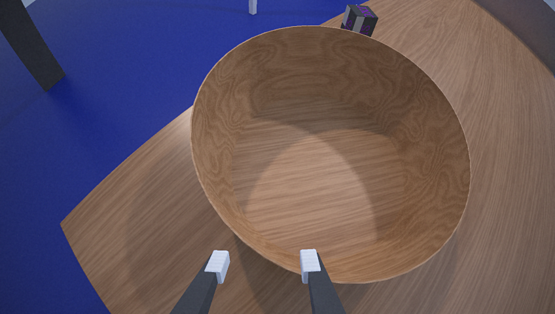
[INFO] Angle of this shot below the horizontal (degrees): 63
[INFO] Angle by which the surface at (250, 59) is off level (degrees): 85
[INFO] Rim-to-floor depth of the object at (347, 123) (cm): 9
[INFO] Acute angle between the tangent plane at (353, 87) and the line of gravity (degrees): 20
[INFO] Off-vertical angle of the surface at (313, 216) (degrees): 90
